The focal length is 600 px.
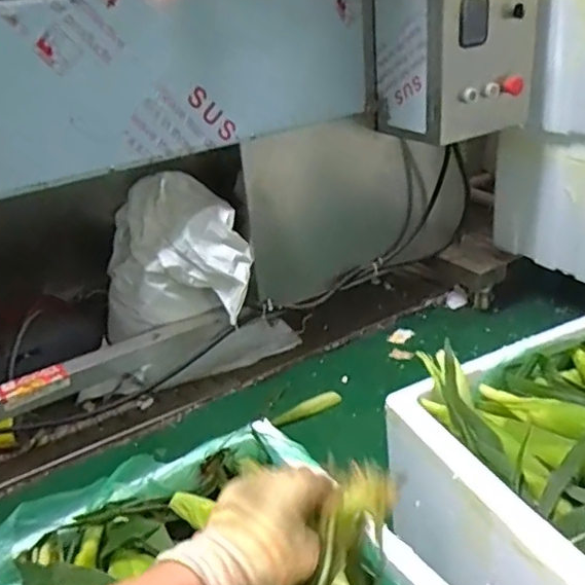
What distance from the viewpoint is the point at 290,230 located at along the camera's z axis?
1.35 meters

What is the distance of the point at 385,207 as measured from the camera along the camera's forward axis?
1482 mm

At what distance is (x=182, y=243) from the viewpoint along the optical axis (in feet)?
4.02

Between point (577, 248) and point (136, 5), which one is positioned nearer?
point (136, 5)

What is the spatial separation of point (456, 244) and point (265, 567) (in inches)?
53.05

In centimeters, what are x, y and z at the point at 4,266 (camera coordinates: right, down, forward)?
(-58.9, -5.3, 121.1)

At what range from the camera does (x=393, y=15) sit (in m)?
1.24

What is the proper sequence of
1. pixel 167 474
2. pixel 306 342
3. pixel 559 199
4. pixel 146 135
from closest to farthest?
1. pixel 167 474
2. pixel 146 135
3. pixel 559 199
4. pixel 306 342

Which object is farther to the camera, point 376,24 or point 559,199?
point 559,199

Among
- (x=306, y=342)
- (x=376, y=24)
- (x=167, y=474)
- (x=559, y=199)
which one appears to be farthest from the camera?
(x=306, y=342)

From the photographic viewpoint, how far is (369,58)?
1276mm

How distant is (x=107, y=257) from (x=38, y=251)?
0.18m

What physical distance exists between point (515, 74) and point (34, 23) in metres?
0.91

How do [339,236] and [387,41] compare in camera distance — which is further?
[339,236]

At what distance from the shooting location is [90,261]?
136.2cm

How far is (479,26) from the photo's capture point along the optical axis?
3.760 ft

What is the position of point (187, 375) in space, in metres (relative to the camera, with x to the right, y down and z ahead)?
(-0.234, 0.186, 1.337)

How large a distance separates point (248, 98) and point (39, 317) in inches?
27.09

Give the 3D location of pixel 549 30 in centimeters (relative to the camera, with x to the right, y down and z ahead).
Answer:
(54.1, -55.3, 126.9)

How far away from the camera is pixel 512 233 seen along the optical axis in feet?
5.11

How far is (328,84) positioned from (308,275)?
0.43 meters

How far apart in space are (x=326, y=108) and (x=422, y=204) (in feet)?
1.27

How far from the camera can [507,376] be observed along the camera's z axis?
92.9 cm
